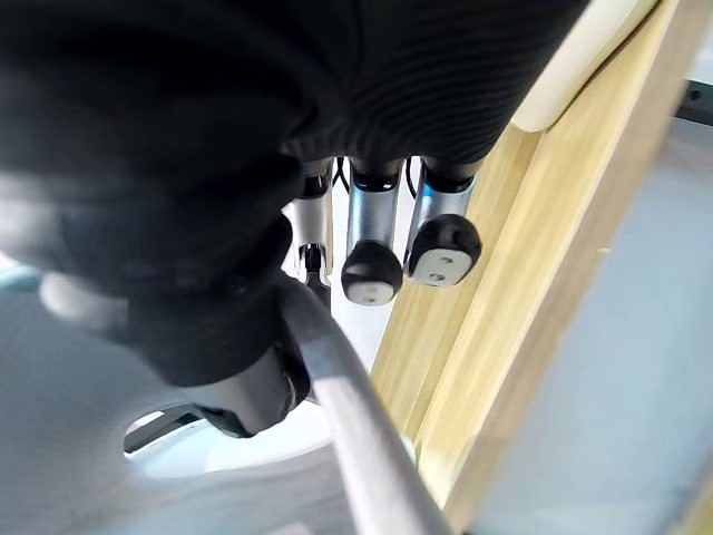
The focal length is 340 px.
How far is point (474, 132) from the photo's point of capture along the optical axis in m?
0.07

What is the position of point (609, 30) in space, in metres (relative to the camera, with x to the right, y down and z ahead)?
(0.125, -0.120, 0.155)

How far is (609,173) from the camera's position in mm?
150

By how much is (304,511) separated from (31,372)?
0.282 feet

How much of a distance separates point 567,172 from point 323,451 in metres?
0.19

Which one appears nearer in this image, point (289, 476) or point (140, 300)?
point (140, 300)

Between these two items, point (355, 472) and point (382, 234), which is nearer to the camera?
point (355, 472)

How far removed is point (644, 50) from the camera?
14.1cm

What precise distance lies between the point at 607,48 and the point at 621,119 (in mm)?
50

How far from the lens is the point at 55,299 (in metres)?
0.05

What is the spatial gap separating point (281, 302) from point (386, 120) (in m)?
0.04

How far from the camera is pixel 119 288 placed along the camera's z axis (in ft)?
0.17

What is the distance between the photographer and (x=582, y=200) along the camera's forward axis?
158mm

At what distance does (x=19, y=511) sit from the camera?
0.302ft

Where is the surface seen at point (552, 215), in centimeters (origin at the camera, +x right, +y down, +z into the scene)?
(11.4, -3.7, 18.6)

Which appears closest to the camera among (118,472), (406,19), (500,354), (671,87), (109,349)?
(406,19)

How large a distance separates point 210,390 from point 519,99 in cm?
8.7

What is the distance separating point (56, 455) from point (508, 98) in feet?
0.49

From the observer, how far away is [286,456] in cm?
10.8

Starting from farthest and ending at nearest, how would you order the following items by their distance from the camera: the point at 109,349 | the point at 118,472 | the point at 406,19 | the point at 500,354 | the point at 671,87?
1. the point at 500,354
2. the point at 671,87
3. the point at 118,472
4. the point at 109,349
5. the point at 406,19

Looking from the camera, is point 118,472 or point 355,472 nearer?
point 355,472

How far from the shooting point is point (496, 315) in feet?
0.75

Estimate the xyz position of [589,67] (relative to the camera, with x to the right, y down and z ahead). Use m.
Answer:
(0.130, -0.116, 0.177)
